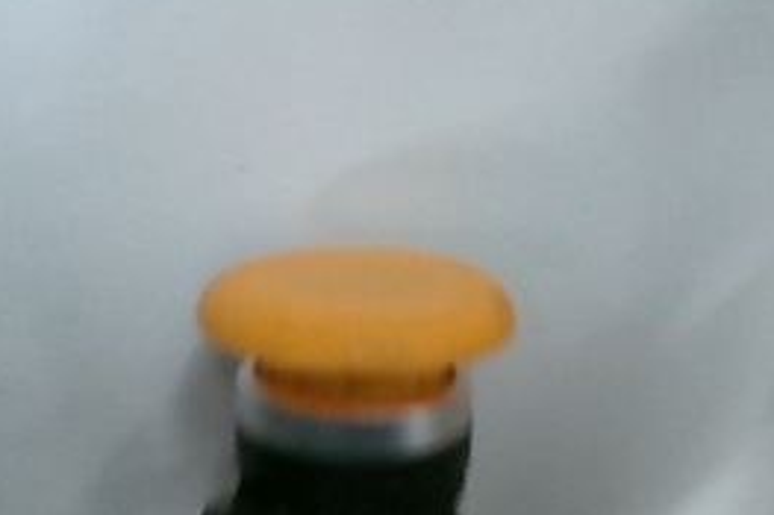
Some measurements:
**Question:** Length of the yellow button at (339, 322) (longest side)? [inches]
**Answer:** 1.6 inches

